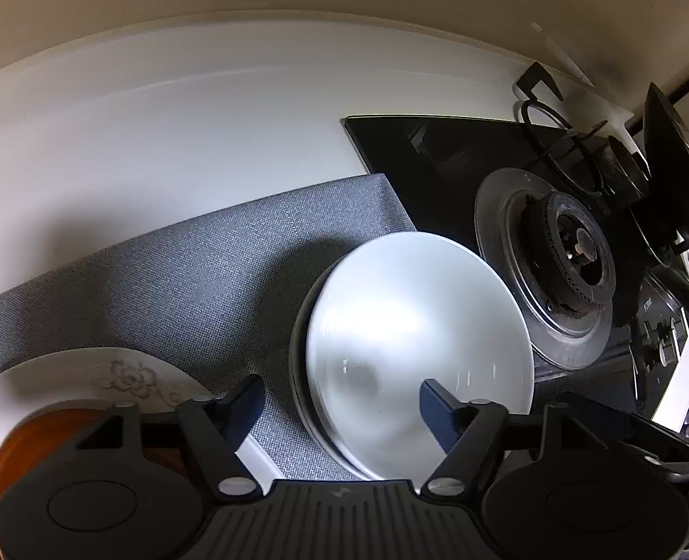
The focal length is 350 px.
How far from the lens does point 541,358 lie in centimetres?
24.3

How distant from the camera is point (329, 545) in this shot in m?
0.04

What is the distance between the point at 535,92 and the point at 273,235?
0.45 m

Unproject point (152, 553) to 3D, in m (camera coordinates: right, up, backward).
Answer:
(-0.029, -0.040, -0.035)

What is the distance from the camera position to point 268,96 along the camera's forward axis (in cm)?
25.2

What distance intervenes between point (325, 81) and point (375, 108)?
2.01 inches

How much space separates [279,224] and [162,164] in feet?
0.30

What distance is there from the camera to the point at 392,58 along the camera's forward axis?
0.31m

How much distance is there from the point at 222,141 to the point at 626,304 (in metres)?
0.45

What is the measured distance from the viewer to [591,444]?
0.07 meters

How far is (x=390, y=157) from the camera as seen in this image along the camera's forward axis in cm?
26.6

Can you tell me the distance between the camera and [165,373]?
0.436ft

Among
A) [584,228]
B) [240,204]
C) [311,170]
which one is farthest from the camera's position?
[584,228]

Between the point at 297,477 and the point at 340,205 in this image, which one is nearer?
the point at 297,477

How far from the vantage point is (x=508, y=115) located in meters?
0.38

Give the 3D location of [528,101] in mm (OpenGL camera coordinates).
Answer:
(252, 249, -399)

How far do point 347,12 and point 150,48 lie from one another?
0.554 ft

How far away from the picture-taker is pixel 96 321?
0.15 metres

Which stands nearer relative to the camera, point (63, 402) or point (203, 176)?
point (63, 402)

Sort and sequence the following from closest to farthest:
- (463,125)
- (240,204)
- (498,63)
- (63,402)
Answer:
(63,402) → (240,204) → (463,125) → (498,63)

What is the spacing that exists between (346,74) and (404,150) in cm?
10.0

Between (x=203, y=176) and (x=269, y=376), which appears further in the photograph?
(x=203, y=176)

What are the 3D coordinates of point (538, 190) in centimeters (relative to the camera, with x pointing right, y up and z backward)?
(19.7, 9.4, -31.8)
